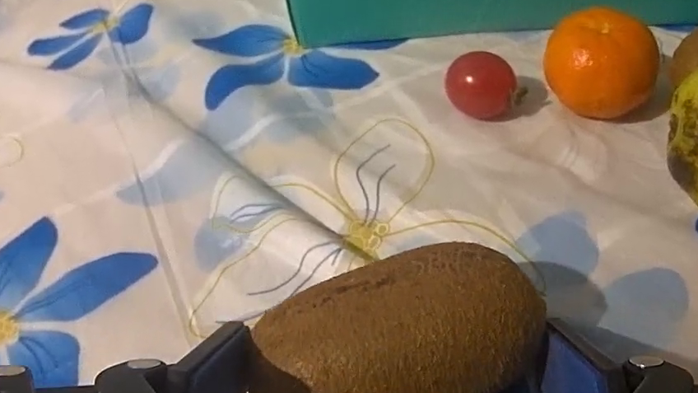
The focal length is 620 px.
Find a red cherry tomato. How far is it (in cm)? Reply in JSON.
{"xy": [478, 86], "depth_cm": 22.7}
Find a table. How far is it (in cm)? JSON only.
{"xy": [61, 135], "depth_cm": 26.8}
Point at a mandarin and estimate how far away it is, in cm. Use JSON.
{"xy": [599, 61], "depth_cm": 21.1}
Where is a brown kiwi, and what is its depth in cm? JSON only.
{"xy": [398, 352], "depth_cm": 12.0}
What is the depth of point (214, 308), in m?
0.184
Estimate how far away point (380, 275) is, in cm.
13.5
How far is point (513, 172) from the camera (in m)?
0.212
